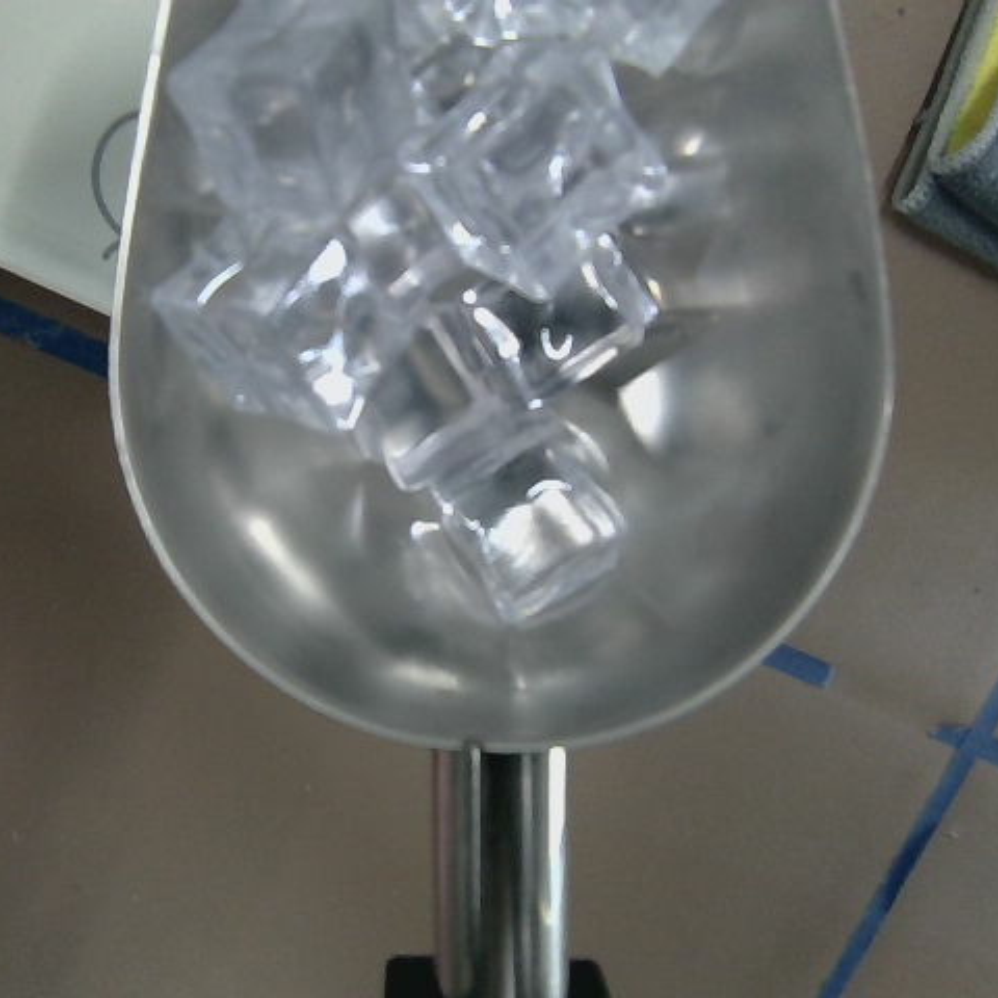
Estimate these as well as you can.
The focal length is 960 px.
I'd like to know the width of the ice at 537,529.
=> 2.2 cm
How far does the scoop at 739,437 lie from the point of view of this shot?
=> 13.7 cm
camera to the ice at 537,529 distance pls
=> 13.7 cm
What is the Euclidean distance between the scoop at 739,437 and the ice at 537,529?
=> 3.1 cm
